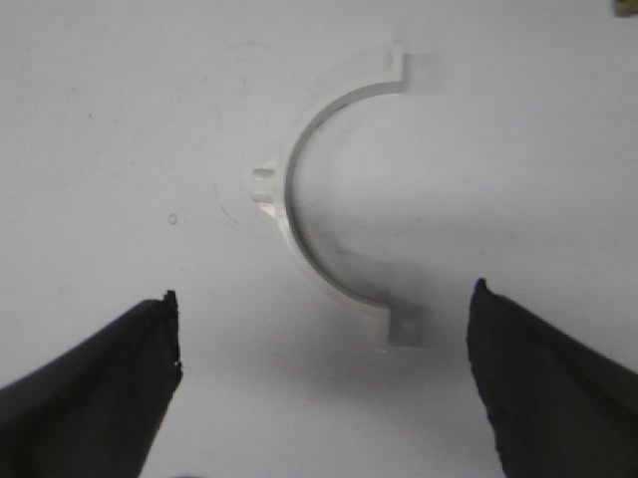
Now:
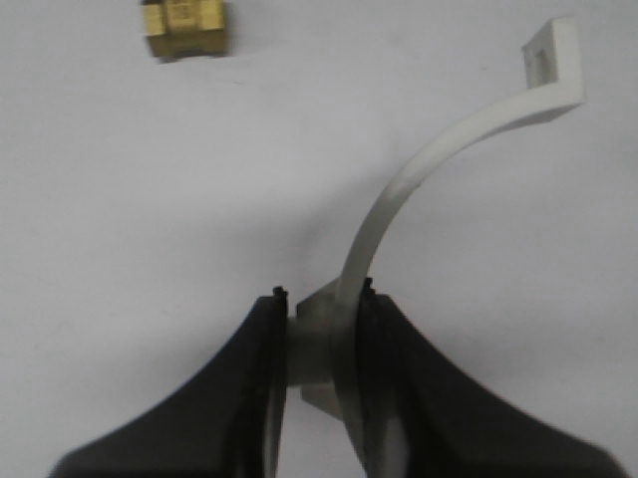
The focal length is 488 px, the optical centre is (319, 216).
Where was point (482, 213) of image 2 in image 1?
out of view
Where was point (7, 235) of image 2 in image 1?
[456, 153]
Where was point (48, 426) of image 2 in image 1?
hidden
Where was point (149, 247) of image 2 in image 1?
[578, 183]
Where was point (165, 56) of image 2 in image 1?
[620, 12]
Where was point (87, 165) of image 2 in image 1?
[533, 103]
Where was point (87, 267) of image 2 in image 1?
[521, 192]
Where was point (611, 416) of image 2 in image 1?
out of view
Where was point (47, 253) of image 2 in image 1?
[488, 174]
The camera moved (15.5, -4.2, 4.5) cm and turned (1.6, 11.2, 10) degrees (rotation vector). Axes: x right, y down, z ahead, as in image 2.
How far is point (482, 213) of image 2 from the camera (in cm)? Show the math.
Same point in image 1: out of view, so can't triangulate
Estimated depth ≈ 23.9 cm
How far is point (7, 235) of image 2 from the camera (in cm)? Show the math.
Same point in image 1: (456, 153)
Lens distortion: small
Without the rotation = (456, 153) rotated by (-1.6, -11.2, -10) degrees = (346, 155)
Shift in x = 346 - 7 = 339 px
Pixels from centre = 346 - 319 = 27 px
Depth = (focal length * move right - pixels from centre * move ahead) / shift = (488 * 15.5 - 27 * 4.5) / 339 = (7564 - 121.5) / 339 = 7442.5 / 339 = 22.0 cm
